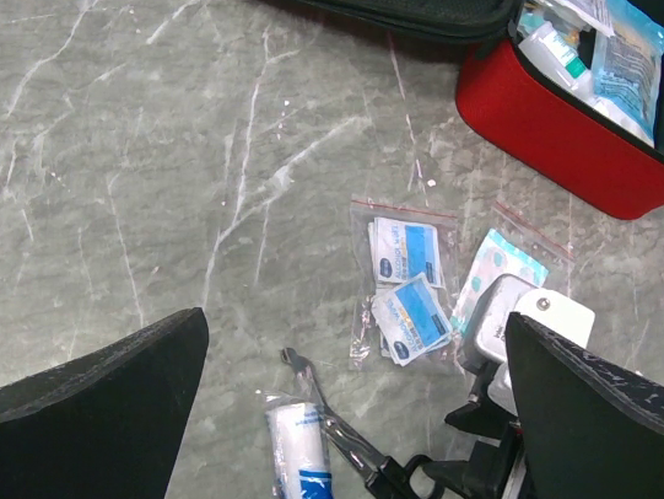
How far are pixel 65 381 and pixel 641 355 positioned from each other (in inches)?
18.60

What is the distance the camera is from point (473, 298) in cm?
39.7

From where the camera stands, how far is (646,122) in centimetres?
49.9

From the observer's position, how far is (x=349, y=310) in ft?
1.209

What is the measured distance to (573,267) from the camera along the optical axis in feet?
1.451

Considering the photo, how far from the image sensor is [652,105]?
518 millimetres

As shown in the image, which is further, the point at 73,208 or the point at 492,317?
the point at 73,208

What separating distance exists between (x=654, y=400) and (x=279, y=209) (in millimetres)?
311

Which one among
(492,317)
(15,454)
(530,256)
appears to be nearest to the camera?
(15,454)

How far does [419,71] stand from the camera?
17.77 inches

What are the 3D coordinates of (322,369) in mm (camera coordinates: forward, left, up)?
(351, 6, -79)

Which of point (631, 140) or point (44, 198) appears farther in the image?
point (631, 140)

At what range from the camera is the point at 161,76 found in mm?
376

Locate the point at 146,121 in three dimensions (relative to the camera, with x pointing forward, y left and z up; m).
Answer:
(0.364, 0.122, 0.085)

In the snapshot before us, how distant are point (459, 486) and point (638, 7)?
20.89 inches

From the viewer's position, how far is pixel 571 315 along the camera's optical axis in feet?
0.699

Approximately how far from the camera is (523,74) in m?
0.379

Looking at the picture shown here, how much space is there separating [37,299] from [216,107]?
6.67 inches

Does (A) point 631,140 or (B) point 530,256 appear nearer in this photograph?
(A) point 631,140

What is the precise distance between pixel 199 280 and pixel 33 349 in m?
0.097

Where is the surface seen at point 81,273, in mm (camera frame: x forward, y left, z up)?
(324, 147, -14)

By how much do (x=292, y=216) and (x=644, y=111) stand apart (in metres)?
0.380

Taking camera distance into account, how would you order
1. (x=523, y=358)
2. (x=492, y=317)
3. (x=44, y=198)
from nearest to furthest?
(x=523, y=358), (x=492, y=317), (x=44, y=198)
